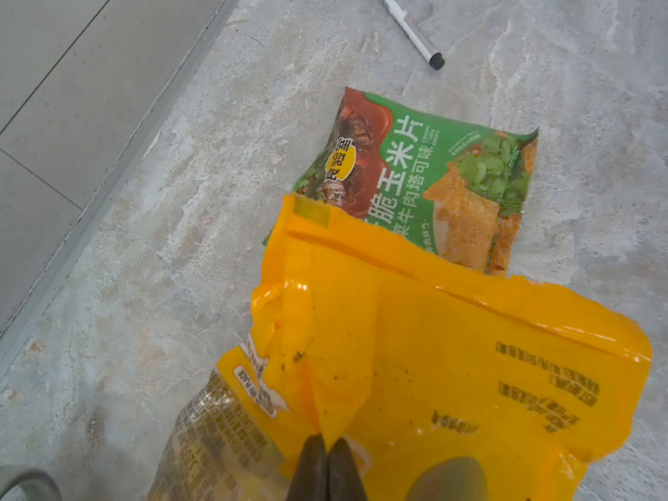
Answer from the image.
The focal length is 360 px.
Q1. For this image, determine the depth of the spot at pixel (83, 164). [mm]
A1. It's about 305 millimeters away.

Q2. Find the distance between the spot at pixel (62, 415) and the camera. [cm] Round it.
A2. That's 22 centimeters.

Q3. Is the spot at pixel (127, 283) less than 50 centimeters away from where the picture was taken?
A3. Yes.

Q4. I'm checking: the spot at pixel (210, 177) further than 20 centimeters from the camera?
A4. Yes.

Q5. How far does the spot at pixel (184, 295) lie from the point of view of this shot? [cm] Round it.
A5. Roughly 24 centimeters from the viewpoint.

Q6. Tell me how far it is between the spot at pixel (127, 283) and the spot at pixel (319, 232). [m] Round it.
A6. My estimate is 0.19 meters.

